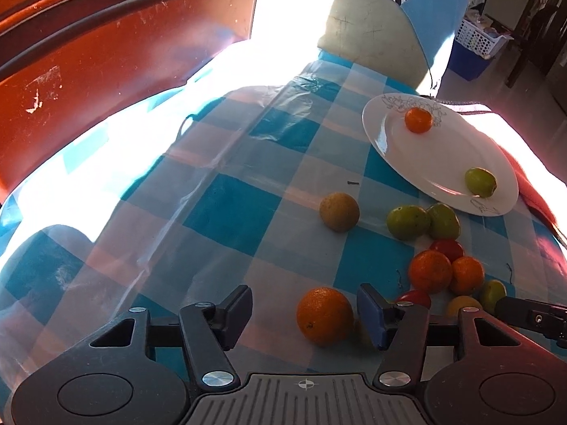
<question>Set the gripper width for the brown round fruit: how wide is it?</question>
<answer>0.028 metres.</answer>
<question>Work out how far the large orange at pixel [325, 316] is from the red-brown wooden board at pixel [105, 40].</question>
<answer>0.269 metres.</answer>
<question>What does the large orange measure across?</question>
<answer>0.032 metres.</answer>
<question>Who is nearer to the camera, the brown round fruit or the large orange?</question>
<answer>The large orange.</answer>
